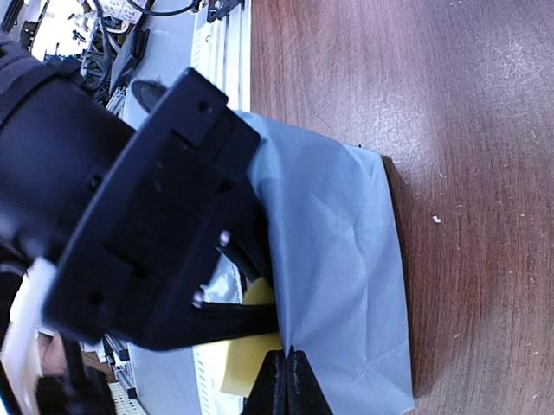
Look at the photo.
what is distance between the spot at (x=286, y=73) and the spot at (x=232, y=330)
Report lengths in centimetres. 20.5 cm
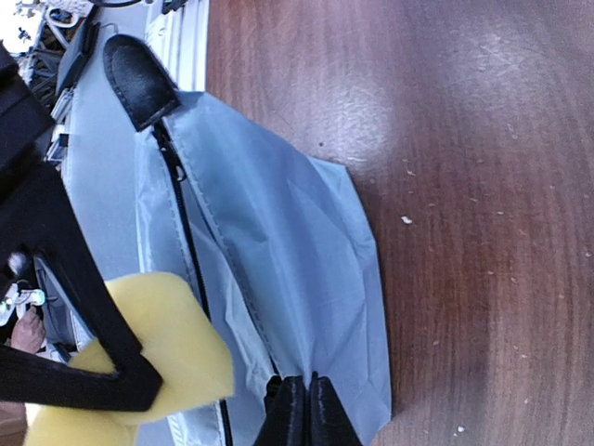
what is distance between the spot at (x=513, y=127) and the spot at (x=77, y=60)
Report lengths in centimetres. 71.2 cm
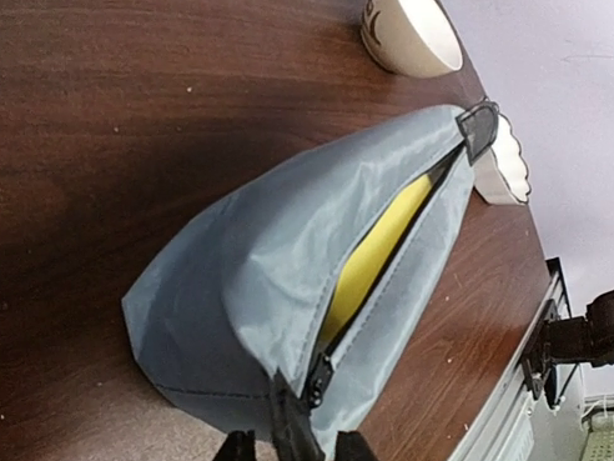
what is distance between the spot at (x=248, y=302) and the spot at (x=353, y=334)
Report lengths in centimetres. 4.4 cm
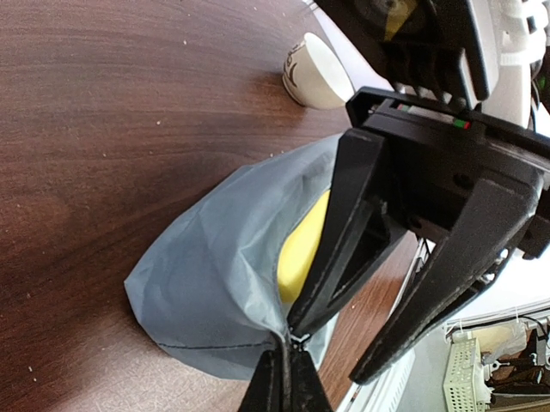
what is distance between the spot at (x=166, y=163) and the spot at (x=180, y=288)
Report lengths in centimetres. 11.4 cm
